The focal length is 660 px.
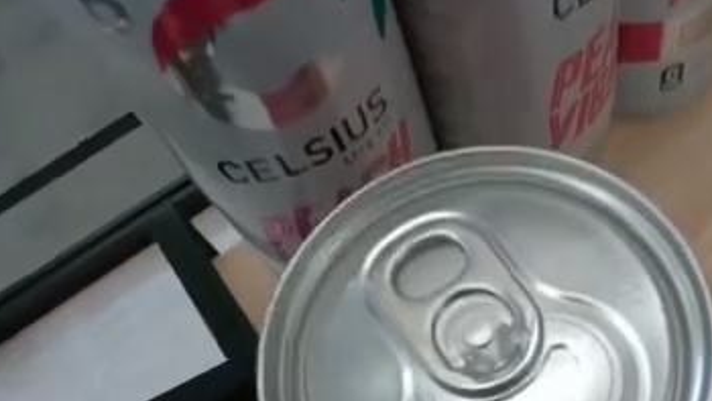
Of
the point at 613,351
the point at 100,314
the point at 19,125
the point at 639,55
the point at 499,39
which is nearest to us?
the point at 613,351

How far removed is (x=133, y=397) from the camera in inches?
15.07

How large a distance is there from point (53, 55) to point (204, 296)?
2084mm

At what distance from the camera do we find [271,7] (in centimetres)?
10.6

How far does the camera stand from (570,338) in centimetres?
7.2

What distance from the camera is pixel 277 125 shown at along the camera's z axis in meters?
0.12

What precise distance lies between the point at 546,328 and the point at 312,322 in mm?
29

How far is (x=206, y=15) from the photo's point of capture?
0.10 metres

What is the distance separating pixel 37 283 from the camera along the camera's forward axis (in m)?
0.44

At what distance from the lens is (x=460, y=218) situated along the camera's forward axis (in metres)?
0.08

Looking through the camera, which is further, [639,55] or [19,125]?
[19,125]

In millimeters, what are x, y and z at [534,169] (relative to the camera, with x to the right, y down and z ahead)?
(24, -4, 85)

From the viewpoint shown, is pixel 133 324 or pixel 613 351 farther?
pixel 133 324

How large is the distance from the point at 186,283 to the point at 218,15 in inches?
4.81

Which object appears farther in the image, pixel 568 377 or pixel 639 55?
pixel 639 55

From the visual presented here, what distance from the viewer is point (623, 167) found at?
21.9 centimetres

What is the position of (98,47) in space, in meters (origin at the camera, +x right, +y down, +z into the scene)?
(-0.039, -0.023, 0.111)

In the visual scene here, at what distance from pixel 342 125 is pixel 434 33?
0.03 m

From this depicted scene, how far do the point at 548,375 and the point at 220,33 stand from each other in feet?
0.23

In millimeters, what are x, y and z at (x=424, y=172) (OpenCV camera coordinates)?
(9, -4, 89)

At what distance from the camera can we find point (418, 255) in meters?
0.08

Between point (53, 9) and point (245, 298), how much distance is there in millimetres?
143

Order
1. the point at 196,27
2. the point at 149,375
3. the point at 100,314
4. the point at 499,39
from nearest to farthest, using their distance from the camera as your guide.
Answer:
1. the point at 196,27
2. the point at 499,39
3. the point at 149,375
4. the point at 100,314
